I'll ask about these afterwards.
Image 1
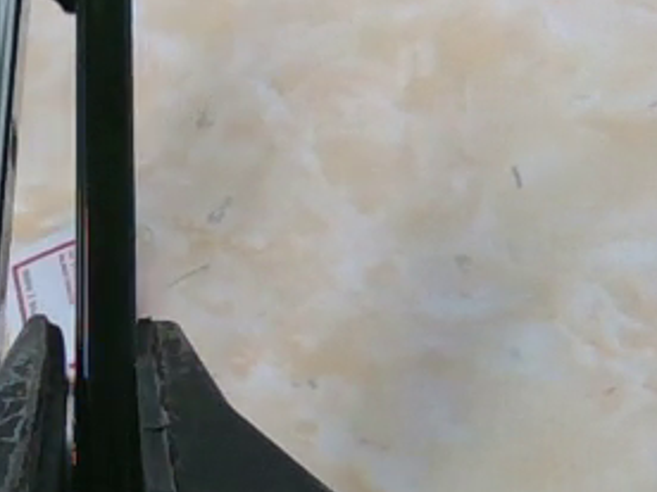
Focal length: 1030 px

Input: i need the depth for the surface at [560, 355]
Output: 287 millimetres or so.
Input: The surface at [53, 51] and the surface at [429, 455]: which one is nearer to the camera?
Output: The surface at [429, 455] is nearer.
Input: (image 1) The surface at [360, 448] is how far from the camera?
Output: Approximately 286 millimetres.
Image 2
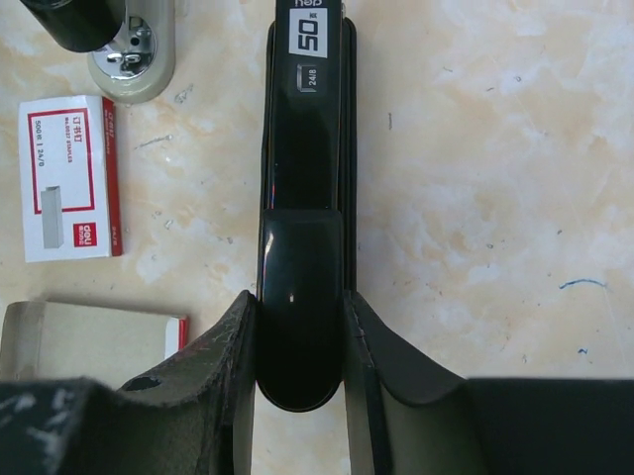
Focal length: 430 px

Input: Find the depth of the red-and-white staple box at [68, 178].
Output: Roughly 178 millimetres from the viewpoint.
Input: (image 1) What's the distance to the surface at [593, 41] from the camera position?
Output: The surface at [593, 41] sits about 331 millimetres away.
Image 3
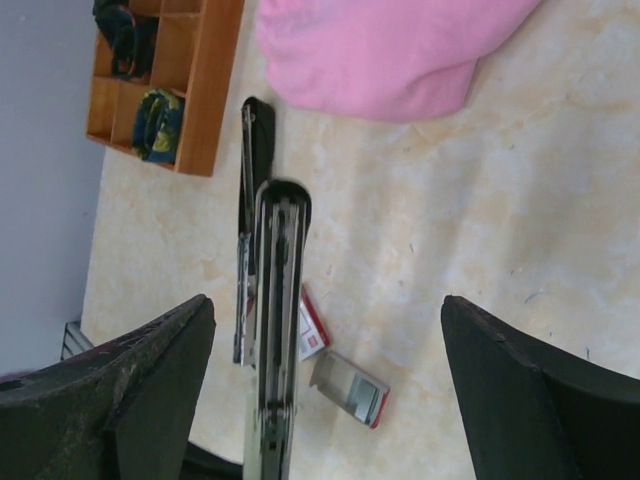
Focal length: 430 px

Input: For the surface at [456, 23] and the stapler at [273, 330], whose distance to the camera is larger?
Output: The surface at [456, 23] is the farther one.
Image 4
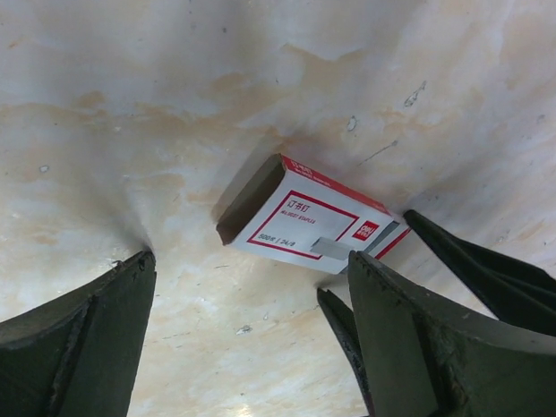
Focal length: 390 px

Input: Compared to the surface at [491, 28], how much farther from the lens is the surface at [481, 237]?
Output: Close to 105 millimetres.
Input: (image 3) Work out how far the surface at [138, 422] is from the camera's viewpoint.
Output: Roughly 92 millimetres.
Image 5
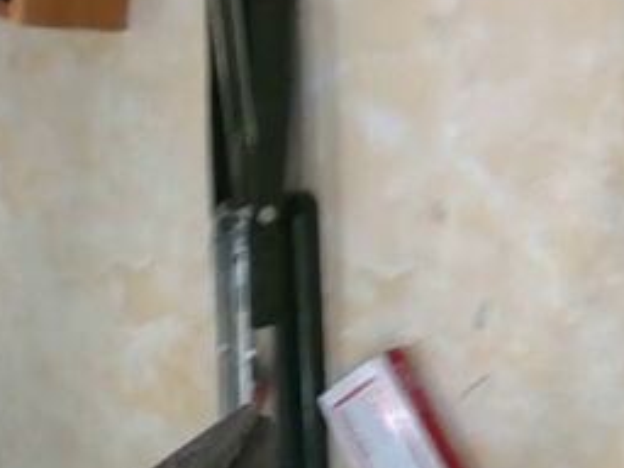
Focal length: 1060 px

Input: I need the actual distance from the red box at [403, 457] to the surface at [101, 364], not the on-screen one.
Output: Somewhere around 199 millimetres.
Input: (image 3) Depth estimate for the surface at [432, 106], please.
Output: 328 millimetres from the camera.
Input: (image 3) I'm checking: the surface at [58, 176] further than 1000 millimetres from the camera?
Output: No
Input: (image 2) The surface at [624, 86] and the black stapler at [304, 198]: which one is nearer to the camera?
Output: The black stapler at [304, 198], by the look of it.
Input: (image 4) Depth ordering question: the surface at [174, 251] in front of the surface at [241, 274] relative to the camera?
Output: Yes
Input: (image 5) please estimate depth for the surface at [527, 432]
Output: The surface at [527, 432] sits about 338 millimetres away.
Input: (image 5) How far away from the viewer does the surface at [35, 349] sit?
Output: It's about 557 millimetres away.
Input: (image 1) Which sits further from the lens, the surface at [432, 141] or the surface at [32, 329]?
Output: The surface at [432, 141] is further.
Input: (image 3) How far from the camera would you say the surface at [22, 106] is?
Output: It's about 653 millimetres away.
